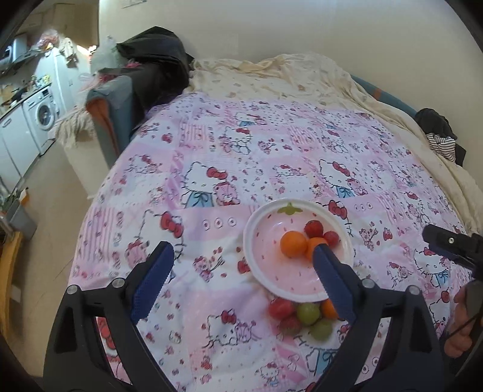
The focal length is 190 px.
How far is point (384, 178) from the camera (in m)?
0.439
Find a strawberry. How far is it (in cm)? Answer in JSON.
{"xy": [314, 229], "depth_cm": 30.7}
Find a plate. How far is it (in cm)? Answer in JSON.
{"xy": [292, 279], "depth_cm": 26.4}
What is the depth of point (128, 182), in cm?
30.9
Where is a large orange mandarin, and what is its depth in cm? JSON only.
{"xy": [292, 241], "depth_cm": 27.4}
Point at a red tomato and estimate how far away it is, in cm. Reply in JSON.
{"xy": [280, 308], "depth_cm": 20.8}
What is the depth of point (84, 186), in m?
0.697
